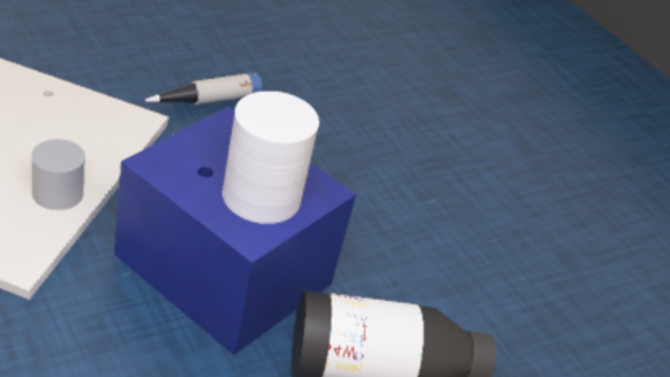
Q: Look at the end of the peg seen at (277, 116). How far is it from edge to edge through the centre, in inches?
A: 1.8 in.
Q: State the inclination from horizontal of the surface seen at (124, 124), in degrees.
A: 0 degrees.
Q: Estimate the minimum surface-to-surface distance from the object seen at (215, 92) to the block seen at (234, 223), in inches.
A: 4.0 in.
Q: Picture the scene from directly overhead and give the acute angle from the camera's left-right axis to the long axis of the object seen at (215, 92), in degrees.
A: 28 degrees.
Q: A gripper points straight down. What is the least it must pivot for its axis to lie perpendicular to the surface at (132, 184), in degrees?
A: 90 degrees.
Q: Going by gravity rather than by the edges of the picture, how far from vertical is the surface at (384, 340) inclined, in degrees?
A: 54 degrees.
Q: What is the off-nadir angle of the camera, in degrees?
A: 51 degrees.
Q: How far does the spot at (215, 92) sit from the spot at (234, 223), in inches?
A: 9.1 in.
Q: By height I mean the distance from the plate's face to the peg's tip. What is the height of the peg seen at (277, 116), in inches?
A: 2.3 in.
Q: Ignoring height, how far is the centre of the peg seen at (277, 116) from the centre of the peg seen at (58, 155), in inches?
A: 5.6 in.
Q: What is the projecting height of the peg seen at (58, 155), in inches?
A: 1.3 in.
